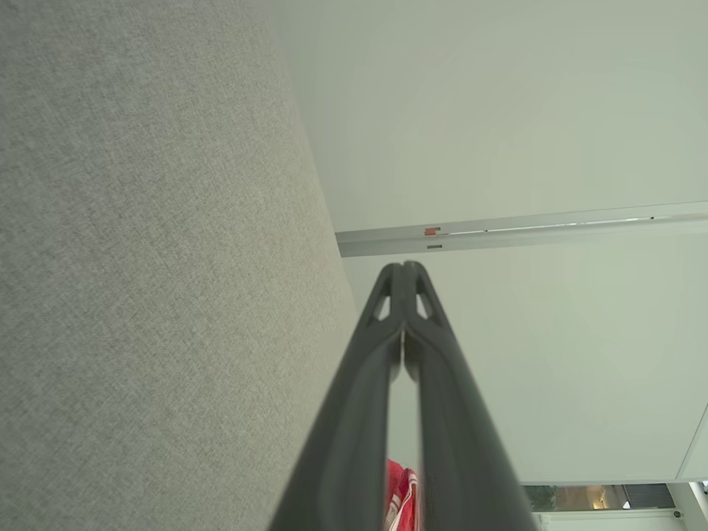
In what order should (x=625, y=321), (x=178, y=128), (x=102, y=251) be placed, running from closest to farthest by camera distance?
1. (x=102, y=251)
2. (x=178, y=128)
3. (x=625, y=321)

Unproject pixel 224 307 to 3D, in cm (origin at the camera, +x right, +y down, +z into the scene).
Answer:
(-8.4, 2.7, 24.4)

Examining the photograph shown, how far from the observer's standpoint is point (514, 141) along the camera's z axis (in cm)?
64.7

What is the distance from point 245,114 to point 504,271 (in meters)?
0.675

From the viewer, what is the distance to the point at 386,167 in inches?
28.29

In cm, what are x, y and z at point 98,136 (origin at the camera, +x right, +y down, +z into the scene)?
(-11.4, -5.8, 16.7)

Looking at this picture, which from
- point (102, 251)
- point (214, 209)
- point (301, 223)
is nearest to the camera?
point (102, 251)

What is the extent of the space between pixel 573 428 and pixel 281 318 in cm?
103.4

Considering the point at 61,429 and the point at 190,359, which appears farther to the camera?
the point at 190,359

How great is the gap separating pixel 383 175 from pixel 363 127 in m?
0.100

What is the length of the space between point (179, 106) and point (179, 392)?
16.3 cm

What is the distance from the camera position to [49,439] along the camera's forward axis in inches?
5.87

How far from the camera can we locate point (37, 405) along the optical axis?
0.475 feet

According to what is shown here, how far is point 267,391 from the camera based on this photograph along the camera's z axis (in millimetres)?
287

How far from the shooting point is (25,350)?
0.463ft

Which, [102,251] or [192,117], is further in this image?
[192,117]

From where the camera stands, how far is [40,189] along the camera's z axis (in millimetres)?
145

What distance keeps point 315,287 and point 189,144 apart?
0.206 metres

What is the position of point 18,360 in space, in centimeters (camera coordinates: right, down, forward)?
(-12.3, 3.5, 13.9)

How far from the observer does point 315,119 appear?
704mm

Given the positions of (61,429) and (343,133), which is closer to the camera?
(61,429)

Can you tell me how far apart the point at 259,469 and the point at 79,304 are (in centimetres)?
18.2

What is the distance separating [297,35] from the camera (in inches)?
25.07
